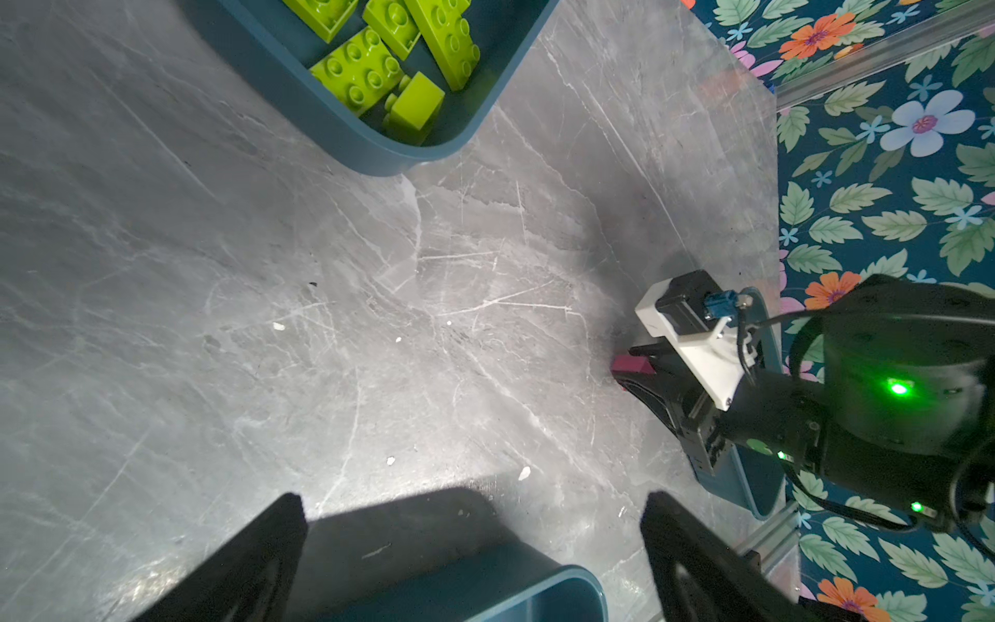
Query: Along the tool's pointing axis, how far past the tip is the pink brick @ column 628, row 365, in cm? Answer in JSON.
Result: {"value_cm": 22.1}
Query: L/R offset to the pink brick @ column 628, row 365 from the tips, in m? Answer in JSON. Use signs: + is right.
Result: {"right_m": 0.150}
